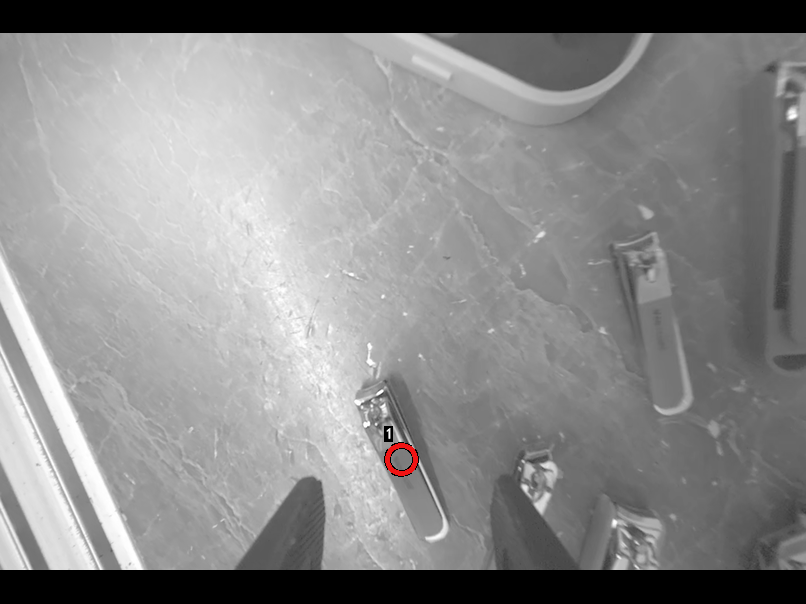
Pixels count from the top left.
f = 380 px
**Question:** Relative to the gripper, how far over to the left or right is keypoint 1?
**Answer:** left 0.3 centimeters

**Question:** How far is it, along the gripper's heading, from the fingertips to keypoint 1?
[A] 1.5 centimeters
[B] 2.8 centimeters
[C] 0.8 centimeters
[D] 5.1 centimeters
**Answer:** B

